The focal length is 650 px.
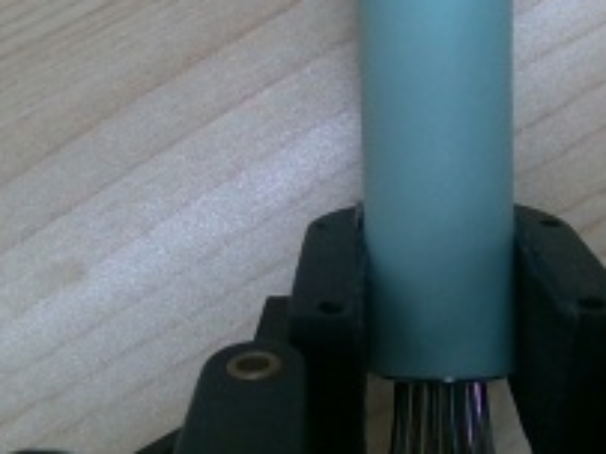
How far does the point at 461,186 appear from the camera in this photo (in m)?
0.082

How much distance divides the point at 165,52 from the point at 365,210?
0.053m

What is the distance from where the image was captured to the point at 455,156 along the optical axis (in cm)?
8.1

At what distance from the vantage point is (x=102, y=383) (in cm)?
11.9

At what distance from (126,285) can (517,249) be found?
0.069 meters

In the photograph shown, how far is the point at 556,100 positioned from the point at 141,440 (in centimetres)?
9.6

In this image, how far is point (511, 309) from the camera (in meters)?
0.086

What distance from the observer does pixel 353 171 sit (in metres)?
0.116

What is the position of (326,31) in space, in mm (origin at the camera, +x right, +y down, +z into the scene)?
(5, -35, 117)

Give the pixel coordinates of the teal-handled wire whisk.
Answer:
(440, 117)

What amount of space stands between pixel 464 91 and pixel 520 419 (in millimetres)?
45

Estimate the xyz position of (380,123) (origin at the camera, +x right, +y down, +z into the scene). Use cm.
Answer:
(1.0, -1.4, 8.6)

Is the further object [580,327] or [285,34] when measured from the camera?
[285,34]

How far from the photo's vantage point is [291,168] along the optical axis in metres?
0.117

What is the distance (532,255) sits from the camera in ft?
0.270

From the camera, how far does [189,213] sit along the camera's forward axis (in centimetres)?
11.8

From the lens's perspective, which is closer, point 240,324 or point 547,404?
point 547,404
